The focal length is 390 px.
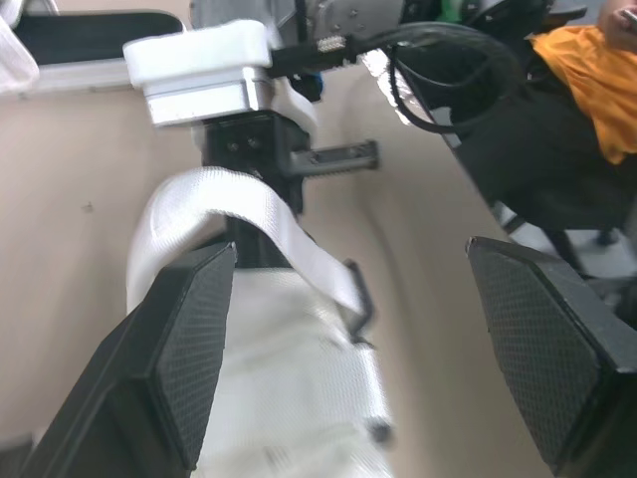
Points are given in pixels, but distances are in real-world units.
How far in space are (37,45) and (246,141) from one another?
0.861 ft

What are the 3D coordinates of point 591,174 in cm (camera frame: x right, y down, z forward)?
(63.0, -14.7, 90.7)

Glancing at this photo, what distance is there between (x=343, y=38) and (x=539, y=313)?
13.8 cm

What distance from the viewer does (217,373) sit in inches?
3.65

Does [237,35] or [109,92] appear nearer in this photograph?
[237,35]

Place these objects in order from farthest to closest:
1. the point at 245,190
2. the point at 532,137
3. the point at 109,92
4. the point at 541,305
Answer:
1. the point at 532,137
2. the point at 109,92
3. the point at 245,190
4. the point at 541,305

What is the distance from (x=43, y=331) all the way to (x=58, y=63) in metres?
0.215

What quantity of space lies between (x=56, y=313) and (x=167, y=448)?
177 mm

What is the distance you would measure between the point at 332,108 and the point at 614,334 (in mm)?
295

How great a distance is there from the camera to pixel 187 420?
0.068 m

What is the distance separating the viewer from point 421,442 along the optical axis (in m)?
0.171

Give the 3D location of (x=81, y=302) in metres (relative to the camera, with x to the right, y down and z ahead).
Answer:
(-0.127, 0.034, 0.204)

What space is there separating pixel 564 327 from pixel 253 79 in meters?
0.119

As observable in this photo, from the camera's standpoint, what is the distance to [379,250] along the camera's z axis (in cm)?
23.7

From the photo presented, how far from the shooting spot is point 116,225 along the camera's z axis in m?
0.236

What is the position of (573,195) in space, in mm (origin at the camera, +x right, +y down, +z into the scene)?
(582, -97, 899)

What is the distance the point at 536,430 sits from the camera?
7.3cm

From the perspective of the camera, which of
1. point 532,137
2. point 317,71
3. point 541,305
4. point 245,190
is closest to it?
point 541,305

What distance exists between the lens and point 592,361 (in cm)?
5.9

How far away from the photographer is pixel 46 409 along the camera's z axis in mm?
171

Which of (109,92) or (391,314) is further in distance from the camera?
(109,92)

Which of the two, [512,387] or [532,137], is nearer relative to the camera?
[512,387]

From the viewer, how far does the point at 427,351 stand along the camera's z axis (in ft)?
0.653
